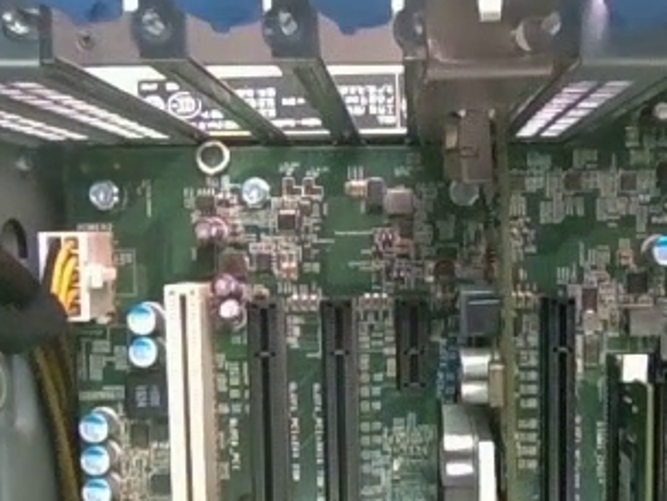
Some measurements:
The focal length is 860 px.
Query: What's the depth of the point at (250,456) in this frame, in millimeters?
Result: roughly 246 millimeters
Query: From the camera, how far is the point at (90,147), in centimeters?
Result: roughly 25.0 centimeters
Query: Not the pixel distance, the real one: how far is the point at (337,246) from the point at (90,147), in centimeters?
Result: roughly 7.3 centimeters
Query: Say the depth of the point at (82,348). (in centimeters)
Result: roughly 25.1 centimeters
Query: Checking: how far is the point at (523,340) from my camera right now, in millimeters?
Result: roughly 239 millimeters
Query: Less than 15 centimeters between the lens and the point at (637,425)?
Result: no
